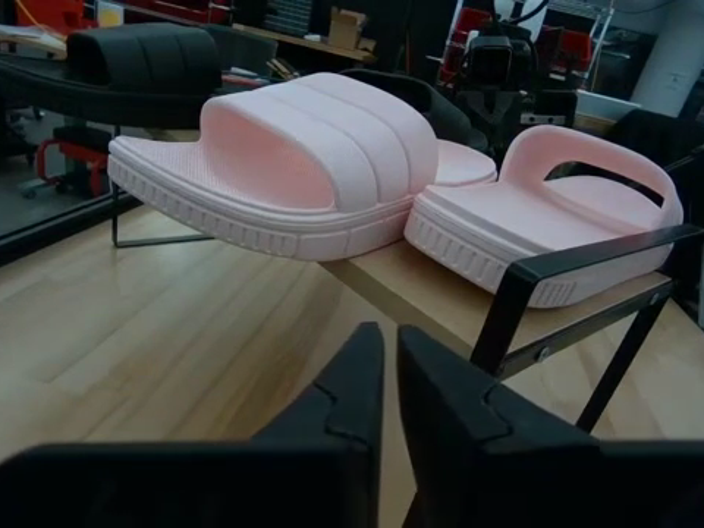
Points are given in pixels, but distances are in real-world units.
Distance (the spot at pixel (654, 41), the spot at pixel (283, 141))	476.8 cm
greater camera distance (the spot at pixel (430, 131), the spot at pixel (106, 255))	the spot at pixel (106, 255)
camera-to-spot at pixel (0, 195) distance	248.6 cm
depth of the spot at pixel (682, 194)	67.0 cm
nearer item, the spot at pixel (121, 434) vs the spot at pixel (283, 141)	the spot at pixel (283, 141)
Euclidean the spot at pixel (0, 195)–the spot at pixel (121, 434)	285.5 cm
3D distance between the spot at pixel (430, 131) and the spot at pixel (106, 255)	35.2 cm
